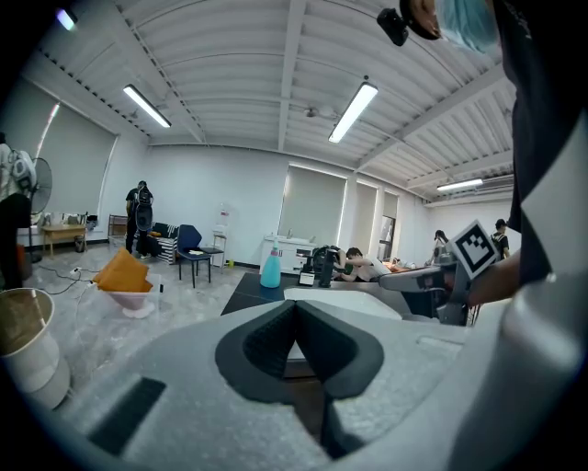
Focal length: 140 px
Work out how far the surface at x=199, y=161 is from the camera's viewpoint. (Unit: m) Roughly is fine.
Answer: ~2.8 m
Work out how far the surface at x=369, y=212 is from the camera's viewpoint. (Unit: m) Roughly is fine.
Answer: ~3.7 m
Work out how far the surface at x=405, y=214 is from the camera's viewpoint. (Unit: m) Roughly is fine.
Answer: ~3.7 m
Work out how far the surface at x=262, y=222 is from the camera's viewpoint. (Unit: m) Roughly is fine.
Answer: ~3.1 m
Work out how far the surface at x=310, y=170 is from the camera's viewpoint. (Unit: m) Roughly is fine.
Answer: ~3.3 m
